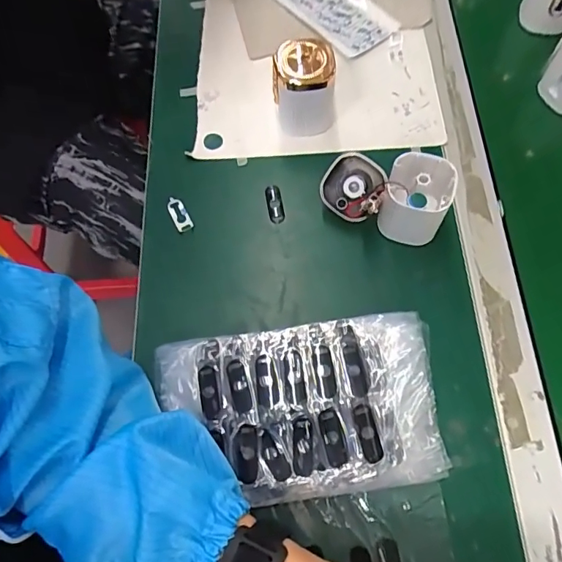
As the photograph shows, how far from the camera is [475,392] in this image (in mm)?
395

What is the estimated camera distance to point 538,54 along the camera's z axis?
0.566m

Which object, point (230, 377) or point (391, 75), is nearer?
point (230, 377)

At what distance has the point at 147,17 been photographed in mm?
898

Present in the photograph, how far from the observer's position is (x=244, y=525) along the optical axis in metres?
0.303

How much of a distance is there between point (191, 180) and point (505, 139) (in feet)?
1.279

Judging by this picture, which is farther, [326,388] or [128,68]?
[128,68]

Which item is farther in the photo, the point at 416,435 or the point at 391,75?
the point at 391,75

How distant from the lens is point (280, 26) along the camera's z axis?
0.548m

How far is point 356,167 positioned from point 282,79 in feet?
0.353

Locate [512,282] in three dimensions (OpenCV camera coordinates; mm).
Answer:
(205, 2, 430)

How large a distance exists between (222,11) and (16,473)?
51.8 cm

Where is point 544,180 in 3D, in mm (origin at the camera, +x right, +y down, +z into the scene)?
(312, -119, 574)

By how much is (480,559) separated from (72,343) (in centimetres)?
33.8

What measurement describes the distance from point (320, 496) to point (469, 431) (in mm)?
130

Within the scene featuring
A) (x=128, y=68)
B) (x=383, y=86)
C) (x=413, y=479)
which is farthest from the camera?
(x=128, y=68)

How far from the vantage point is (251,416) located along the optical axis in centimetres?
35.8

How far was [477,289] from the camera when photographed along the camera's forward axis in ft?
1.395

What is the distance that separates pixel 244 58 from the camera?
54.5cm

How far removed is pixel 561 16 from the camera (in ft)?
1.697

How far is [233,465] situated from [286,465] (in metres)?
0.039

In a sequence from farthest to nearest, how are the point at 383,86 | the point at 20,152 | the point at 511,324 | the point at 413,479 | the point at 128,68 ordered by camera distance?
1. the point at 128,68
2. the point at 20,152
3. the point at 383,86
4. the point at 511,324
5. the point at 413,479

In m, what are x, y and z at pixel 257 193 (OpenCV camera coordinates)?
(-0.023, -0.085, 0.473)
